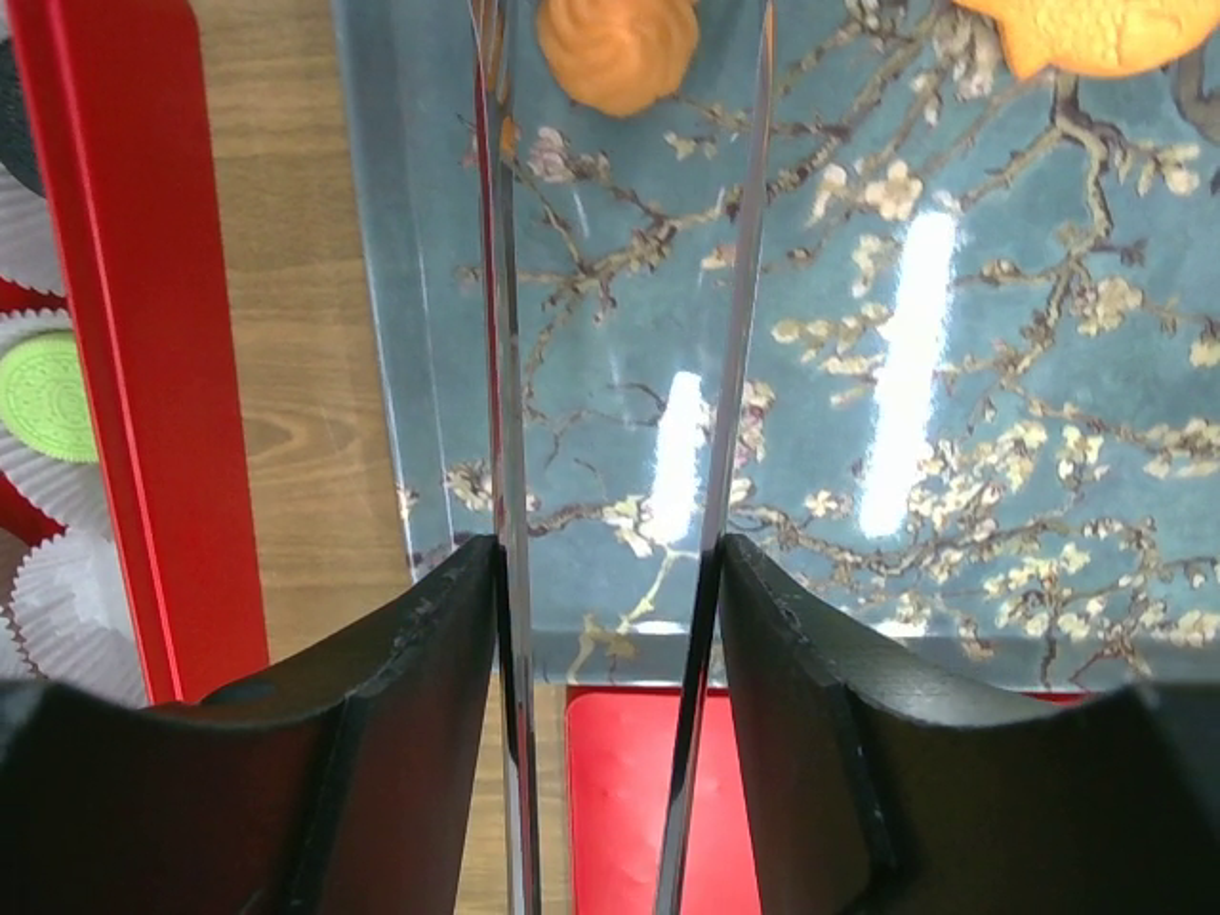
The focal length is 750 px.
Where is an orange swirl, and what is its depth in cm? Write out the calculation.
Pixel: (620, 56)
Edge pixels: (546, 59), (691, 59)
Size in pixels = 691 - 546 = 145 px
Actual size ~ 3.8 cm
Distance from the camera = focal length * actual size / size in pixels = 750 * 3.8 / 145 = 19.7 cm
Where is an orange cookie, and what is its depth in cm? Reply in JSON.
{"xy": [1102, 39], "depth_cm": 17.9}
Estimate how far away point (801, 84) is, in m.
0.202
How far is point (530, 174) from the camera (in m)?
0.215
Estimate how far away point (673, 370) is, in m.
0.235
